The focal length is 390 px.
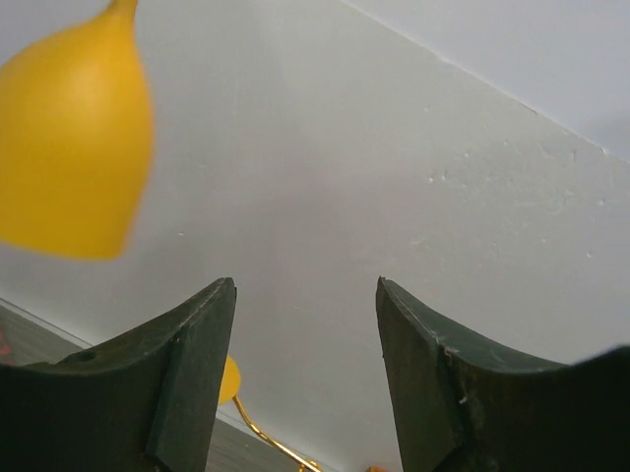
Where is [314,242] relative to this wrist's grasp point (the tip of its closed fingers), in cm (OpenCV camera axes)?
(0.9, -1.5, 36.6)

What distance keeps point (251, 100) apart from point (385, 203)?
0.209m

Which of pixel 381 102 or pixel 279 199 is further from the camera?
pixel 279 199

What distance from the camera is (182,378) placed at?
0.092 m

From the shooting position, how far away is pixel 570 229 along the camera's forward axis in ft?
1.525

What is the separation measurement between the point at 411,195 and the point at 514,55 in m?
0.187

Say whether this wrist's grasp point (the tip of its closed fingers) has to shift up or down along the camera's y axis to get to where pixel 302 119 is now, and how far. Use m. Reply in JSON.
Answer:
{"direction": "up", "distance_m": 0.166}

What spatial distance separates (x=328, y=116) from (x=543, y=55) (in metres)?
0.244

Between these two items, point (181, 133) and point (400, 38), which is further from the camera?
point (181, 133)

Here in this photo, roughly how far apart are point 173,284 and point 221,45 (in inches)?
12.93

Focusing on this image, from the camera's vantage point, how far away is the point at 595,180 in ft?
1.463

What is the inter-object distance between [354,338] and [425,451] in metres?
0.469

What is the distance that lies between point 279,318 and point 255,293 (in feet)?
0.162

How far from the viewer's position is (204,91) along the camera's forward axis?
47.9 centimetres

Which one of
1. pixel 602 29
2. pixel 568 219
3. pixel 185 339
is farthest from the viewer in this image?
pixel 568 219

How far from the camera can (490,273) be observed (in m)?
0.494

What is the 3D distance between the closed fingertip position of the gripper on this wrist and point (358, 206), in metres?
0.356

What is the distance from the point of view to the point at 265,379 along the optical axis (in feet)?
1.929

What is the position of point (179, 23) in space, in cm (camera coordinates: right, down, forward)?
(-15.6, -26.1, 45.9)

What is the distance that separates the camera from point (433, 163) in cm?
46.6

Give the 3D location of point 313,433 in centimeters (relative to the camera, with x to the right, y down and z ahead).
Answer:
(0.6, 30.3, 60.4)

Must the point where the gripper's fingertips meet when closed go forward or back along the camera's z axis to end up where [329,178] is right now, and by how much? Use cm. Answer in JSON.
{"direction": "forward", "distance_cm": 33.9}

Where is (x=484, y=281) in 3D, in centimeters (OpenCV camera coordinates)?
(22.7, 5.3, 49.8)

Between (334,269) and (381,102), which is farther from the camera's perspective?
(334,269)

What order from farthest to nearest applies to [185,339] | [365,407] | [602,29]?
1. [365,407]
2. [602,29]
3. [185,339]

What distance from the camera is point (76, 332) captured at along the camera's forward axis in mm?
607

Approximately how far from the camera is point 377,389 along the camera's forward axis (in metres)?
0.566
